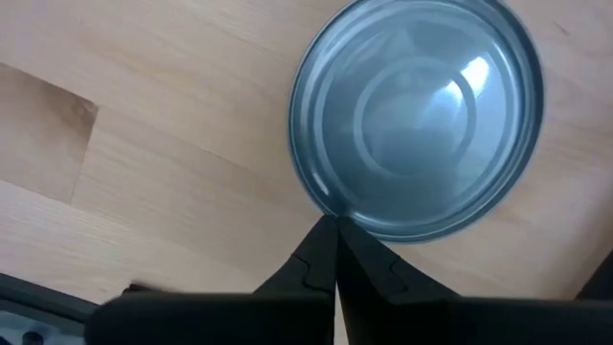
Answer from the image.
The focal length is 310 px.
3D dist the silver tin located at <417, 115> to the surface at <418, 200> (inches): 1.4
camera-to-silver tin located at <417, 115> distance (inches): 4.7
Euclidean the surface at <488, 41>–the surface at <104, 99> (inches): 5.7
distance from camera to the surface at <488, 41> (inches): 4.4
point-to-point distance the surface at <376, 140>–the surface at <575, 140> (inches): 3.8
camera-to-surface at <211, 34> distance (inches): 4.6
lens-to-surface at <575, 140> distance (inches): 5.5
